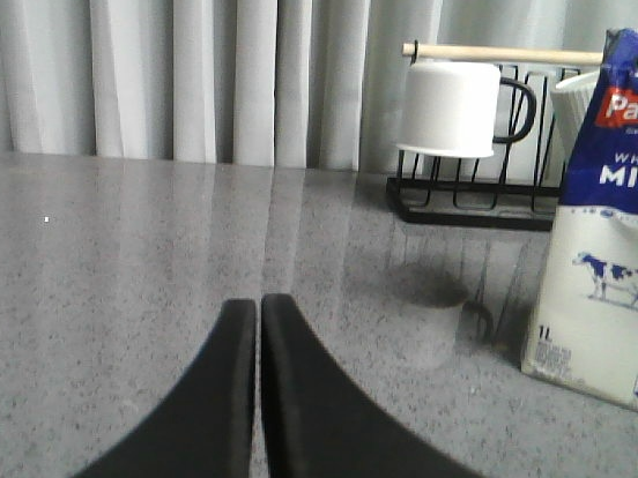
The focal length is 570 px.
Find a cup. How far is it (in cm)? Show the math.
Pixel: (449, 116)
Opposite edges: (403, 105), (534, 116)
Size in the image = √((534 - 403)² + (116 - 105)²) = 131 px
Physical size ≈ 12.7 cm
Depth = focal length · physical size / size in the image = 570 · 12.7 / 131 = 55.3 cm
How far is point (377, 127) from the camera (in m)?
0.795
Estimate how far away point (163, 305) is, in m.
0.398
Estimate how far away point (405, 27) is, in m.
0.761
